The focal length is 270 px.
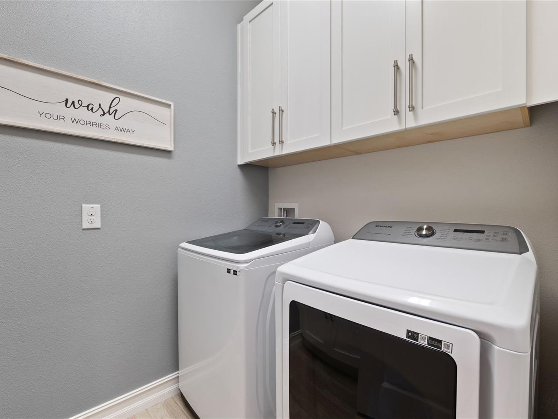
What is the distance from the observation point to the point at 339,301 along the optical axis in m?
0.73

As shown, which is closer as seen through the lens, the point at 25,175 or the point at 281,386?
the point at 281,386

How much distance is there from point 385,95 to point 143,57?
133cm

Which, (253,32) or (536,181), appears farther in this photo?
(253,32)

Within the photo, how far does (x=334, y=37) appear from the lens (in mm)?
1301

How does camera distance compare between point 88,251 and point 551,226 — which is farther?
point 88,251

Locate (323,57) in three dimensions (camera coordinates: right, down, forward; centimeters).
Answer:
(23, -78, 136)

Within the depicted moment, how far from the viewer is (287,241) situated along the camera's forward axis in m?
1.31

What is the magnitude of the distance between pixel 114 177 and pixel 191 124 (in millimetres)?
562

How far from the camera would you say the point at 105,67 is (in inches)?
54.5

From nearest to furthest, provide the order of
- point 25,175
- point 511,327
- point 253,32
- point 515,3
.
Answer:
point 511,327, point 515,3, point 25,175, point 253,32

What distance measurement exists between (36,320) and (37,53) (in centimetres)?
120

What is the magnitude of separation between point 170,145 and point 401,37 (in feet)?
4.23

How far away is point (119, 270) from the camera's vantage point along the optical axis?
1434mm

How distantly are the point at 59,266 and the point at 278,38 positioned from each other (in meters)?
1.68

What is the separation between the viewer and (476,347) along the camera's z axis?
517 mm

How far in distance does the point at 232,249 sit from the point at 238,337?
38 cm

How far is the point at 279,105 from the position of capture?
5.22ft

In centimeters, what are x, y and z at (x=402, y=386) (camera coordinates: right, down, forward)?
(29, 42, 62)

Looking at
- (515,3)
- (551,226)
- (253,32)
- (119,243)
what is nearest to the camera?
(515,3)

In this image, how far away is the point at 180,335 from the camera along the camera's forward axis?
155 cm

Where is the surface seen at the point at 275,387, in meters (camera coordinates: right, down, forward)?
(-0.02, 0.82, 1.22)

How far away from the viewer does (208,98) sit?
5.78 ft
